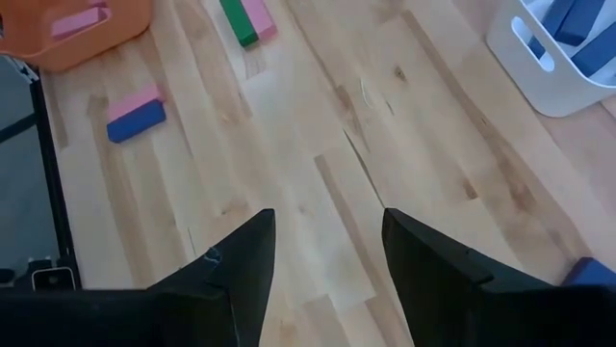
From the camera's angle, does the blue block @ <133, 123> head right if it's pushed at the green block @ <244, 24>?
Yes.
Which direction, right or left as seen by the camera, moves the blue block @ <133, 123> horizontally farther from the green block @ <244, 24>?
Left.
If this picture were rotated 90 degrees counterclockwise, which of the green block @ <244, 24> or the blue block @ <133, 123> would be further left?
The green block.
